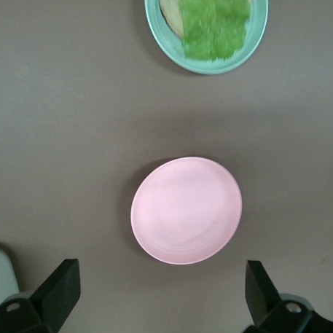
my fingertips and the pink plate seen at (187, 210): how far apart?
approx. 350 mm
